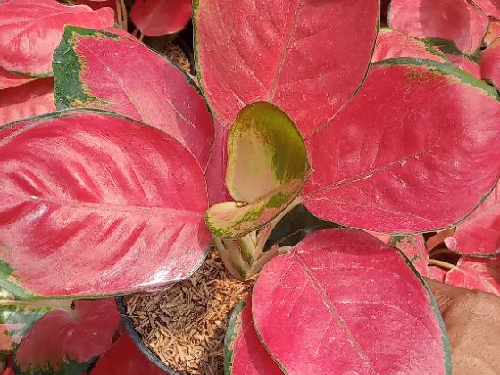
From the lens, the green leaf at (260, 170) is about 54.3 cm away.
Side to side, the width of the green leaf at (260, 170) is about 3.8 cm.
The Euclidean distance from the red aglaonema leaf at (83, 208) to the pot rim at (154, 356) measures 14.7 cm.
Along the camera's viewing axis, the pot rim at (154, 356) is 62.3 cm out.
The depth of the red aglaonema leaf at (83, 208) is 51.2 cm.
